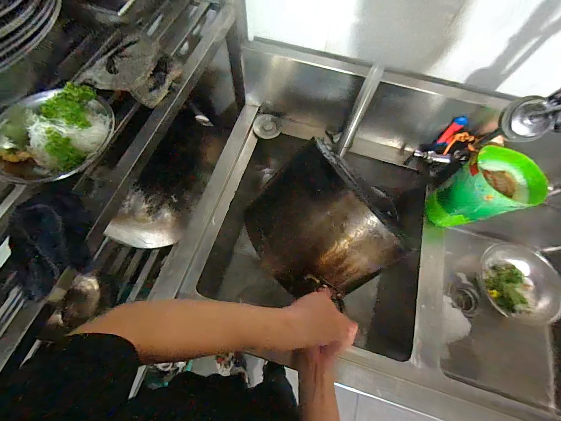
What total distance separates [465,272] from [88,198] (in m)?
1.103

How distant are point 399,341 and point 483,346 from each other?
0.484 m

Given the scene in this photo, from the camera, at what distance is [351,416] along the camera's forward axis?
1105 mm

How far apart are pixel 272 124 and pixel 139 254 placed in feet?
1.826

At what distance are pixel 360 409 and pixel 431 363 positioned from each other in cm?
80.8

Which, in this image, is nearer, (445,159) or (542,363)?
(445,159)

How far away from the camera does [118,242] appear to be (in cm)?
69.5

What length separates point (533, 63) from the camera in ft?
1.904

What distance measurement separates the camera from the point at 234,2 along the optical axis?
1.857 feet

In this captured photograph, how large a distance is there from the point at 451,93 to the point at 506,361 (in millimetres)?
816

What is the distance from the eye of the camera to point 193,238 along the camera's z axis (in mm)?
598

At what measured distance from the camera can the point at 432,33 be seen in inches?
22.40

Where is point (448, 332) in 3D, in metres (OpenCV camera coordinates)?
(0.516, 0.372, 0.766)

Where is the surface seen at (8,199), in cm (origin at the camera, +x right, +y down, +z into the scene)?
(-40.7, -1.6, 37.4)

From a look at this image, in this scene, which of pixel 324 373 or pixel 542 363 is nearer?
pixel 324 373

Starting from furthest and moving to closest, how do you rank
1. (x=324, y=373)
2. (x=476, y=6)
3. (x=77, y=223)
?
(x=476, y=6), (x=324, y=373), (x=77, y=223)

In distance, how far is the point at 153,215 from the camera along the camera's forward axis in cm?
68.4

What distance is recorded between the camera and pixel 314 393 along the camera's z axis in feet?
1.323

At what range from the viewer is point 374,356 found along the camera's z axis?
1.766 feet

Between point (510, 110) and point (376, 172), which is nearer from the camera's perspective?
point (510, 110)

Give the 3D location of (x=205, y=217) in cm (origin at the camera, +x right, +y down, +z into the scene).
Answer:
(-18.5, 1.7, 61.8)

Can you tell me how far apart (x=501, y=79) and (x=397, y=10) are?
11.67 inches

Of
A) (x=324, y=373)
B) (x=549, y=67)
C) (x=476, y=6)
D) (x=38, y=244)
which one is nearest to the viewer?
(x=38, y=244)
